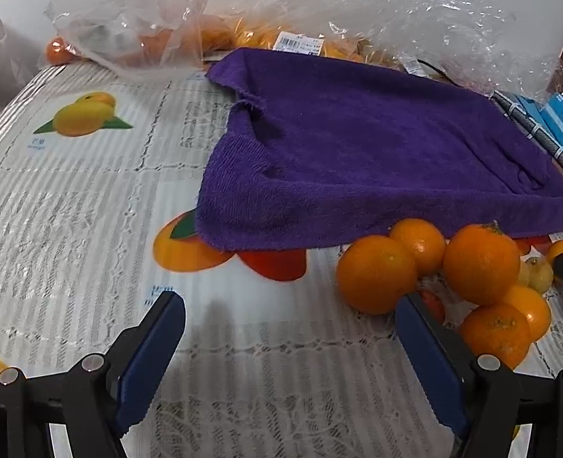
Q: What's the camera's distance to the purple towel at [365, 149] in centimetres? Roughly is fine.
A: 25
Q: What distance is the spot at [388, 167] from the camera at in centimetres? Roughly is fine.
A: 24
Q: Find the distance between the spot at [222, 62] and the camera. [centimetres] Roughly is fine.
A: 26
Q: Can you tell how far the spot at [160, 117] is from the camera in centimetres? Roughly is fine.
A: 24
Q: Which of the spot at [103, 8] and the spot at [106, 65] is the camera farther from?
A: spot at [106, 65]
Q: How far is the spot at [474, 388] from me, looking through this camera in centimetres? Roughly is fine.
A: 6
